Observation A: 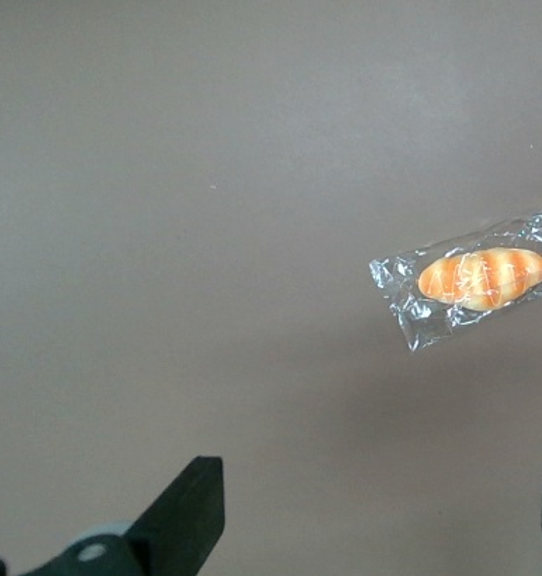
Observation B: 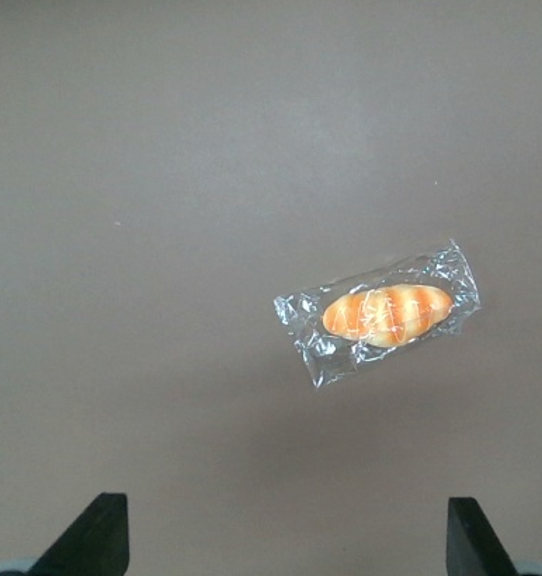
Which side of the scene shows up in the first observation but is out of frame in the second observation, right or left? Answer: left
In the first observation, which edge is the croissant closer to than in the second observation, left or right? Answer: right
